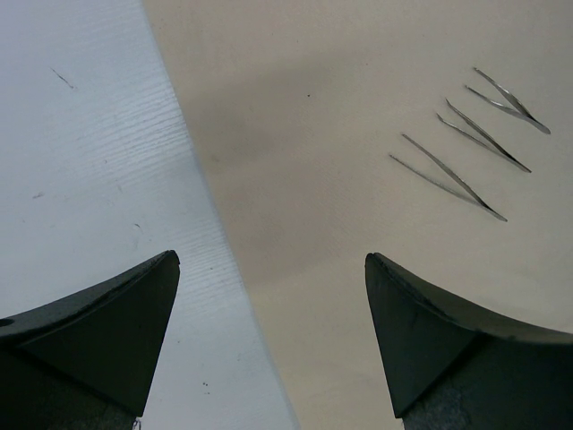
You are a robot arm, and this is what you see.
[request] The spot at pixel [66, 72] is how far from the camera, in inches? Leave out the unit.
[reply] 9.6
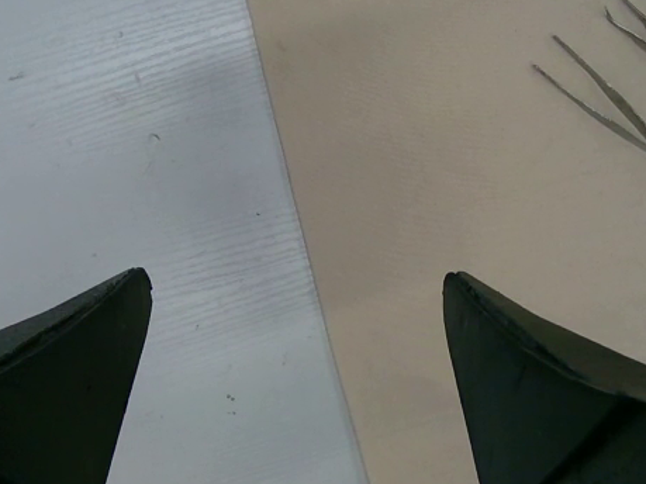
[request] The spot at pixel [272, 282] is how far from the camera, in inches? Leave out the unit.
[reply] 12.8
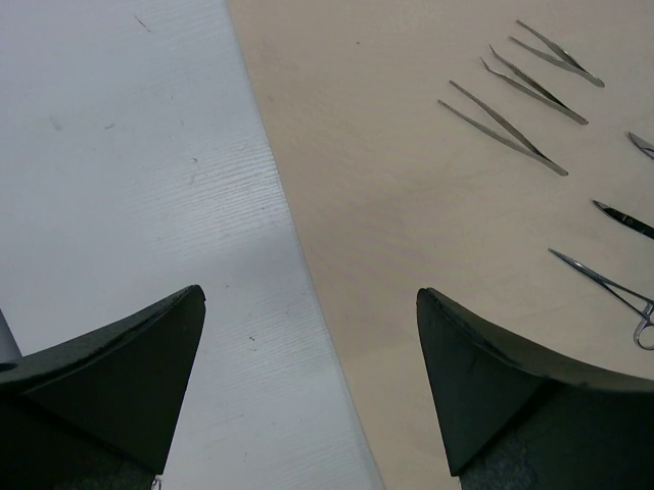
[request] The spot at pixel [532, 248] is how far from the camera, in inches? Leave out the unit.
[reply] 14.7
